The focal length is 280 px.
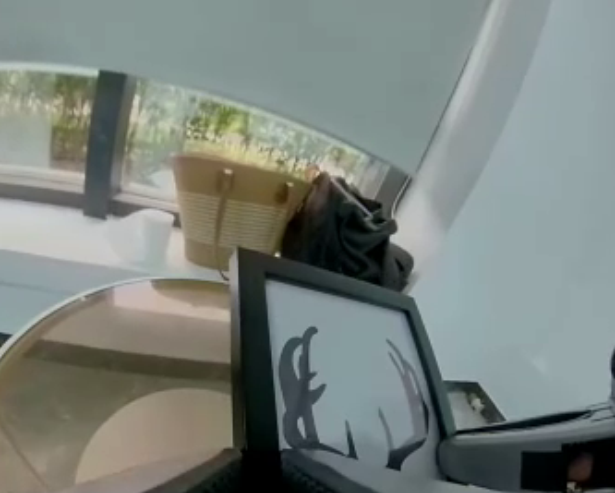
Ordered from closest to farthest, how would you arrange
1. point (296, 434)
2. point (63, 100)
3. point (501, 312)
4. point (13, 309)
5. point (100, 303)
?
point (296, 434) < point (100, 303) < point (13, 309) < point (63, 100) < point (501, 312)

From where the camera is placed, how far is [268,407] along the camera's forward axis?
10.4 centimetres

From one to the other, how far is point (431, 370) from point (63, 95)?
3.625 ft

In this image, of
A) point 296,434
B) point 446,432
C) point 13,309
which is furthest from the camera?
point 13,309

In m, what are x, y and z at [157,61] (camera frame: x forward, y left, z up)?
(0.550, 0.313, 0.440)

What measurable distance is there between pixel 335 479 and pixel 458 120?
99.1 centimetres

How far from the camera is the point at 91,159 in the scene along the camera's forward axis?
2.011 ft

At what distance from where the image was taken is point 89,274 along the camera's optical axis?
0.494 m

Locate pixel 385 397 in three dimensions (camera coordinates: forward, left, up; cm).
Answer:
(13.8, -4.6, -8.1)

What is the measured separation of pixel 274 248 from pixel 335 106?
16.03 inches

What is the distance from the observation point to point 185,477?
60 mm

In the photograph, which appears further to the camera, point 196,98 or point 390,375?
point 196,98

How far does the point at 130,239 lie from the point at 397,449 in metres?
0.649

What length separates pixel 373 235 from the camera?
0.684m

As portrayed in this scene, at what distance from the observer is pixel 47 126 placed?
0.676 m

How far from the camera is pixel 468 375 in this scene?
1.223 m

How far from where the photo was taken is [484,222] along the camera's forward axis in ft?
2.604

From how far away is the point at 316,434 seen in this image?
109mm

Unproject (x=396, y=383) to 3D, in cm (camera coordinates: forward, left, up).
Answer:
(14.7, -5.4, -7.6)

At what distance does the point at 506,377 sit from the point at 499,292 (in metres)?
0.676

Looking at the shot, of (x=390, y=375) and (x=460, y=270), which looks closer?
(x=390, y=375)

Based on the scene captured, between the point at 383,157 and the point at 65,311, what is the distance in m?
0.854

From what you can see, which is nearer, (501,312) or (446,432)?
(446,432)
